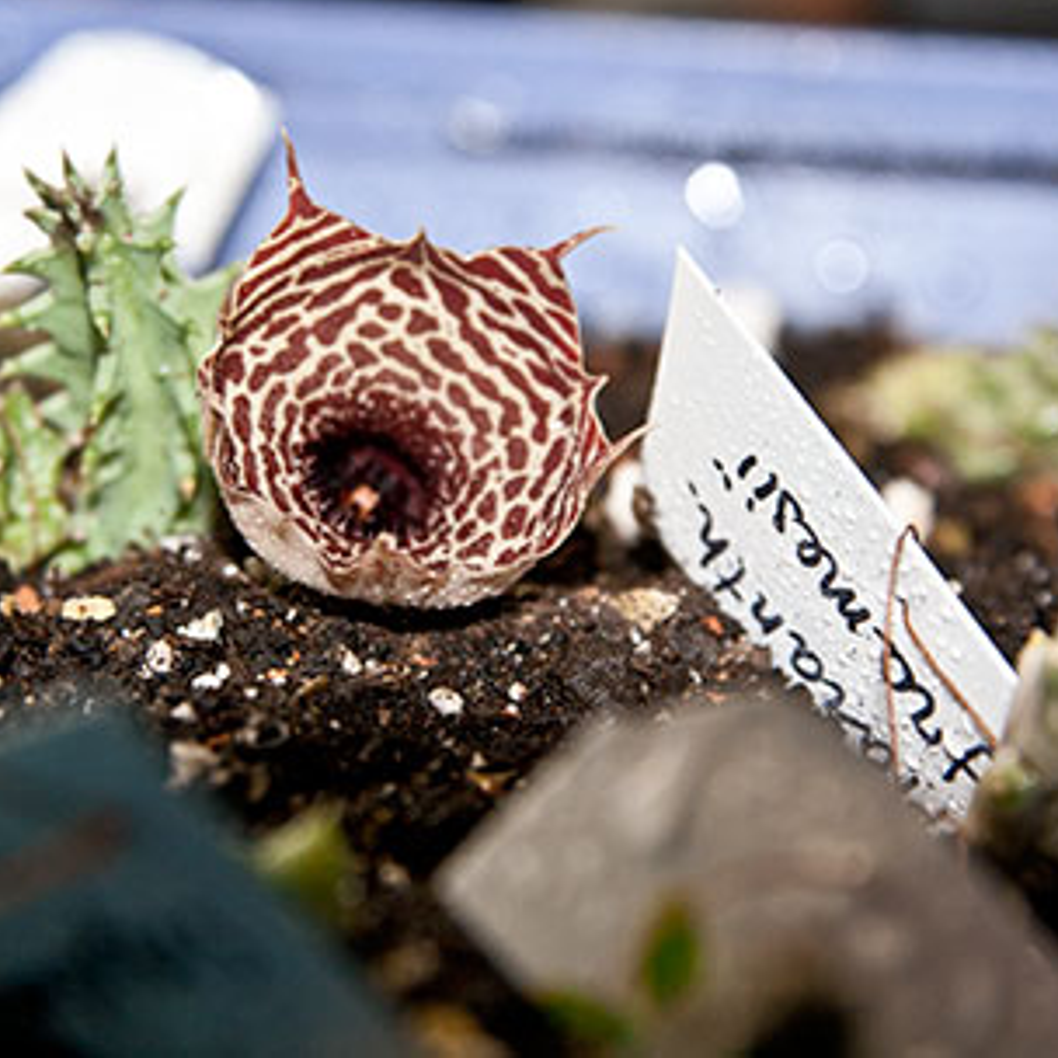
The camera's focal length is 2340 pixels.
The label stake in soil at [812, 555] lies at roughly eighteen centimetres from the camera.
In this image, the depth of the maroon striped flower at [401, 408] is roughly nineteen centimetres.
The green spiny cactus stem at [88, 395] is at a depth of twenty centimetres.
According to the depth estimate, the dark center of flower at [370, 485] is nineteen centimetres from the camera.
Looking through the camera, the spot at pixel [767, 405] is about eighteen centimetres away.
